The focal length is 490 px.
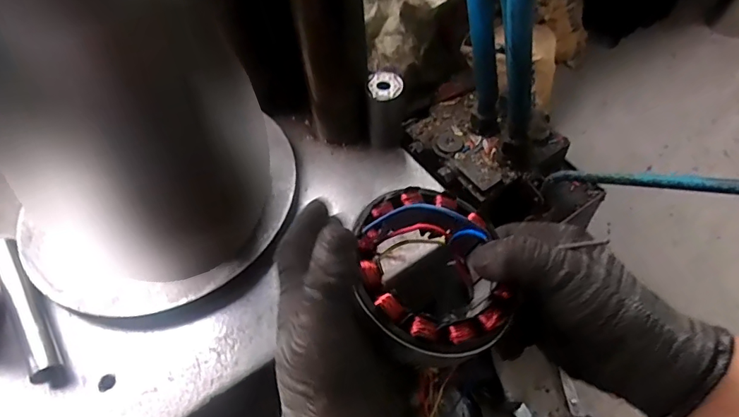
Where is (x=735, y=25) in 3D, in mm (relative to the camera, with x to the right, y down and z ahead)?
(952, -475, 1251)

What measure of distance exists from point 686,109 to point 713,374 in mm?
1043

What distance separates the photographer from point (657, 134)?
1.086 metres

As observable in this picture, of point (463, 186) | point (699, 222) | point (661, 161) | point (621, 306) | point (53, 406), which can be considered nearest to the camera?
point (621, 306)

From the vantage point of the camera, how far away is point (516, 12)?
47.2cm

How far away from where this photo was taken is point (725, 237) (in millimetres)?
921

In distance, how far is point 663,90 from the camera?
3.629ft

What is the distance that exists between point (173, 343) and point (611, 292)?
344 mm

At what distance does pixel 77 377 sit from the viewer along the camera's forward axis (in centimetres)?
40.6

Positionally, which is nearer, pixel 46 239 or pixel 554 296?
pixel 554 296

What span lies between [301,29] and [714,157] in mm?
1049

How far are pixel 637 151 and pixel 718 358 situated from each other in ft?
3.041

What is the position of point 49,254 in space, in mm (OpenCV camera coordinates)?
(-296, 43, 453)

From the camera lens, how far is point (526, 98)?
21.86 inches

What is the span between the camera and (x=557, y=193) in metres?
0.692

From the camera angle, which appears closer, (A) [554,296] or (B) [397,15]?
(A) [554,296]

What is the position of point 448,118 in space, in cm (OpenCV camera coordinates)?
(11.0, -12.5, 67.0)

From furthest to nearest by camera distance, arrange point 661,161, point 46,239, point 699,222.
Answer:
point 661,161, point 699,222, point 46,239

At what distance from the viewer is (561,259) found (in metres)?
0.290

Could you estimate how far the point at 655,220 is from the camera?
995mm

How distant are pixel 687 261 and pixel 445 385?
0.597m

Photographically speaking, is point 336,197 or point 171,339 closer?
point 171,339

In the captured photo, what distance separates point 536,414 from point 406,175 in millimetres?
501
